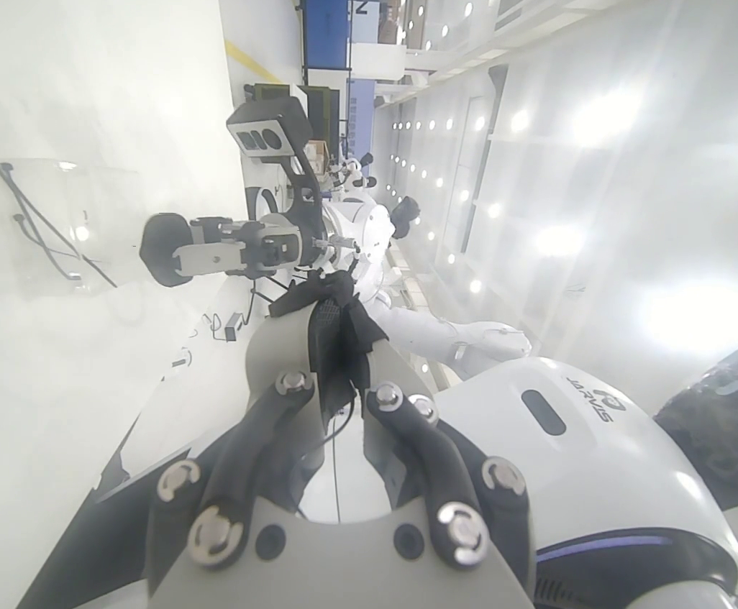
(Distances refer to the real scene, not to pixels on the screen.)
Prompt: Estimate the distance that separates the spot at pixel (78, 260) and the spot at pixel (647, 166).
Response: 5.10 meters

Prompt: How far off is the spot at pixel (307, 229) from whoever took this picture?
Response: 0.33 meters

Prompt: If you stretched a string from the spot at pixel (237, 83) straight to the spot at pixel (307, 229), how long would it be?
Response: 3.09 meters

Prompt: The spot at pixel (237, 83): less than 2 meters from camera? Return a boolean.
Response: False

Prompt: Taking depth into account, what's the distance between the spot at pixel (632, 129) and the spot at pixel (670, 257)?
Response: 1.54 meters

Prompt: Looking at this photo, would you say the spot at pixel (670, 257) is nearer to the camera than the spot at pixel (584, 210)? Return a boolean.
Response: True

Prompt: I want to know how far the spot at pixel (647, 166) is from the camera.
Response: 3.84 meters

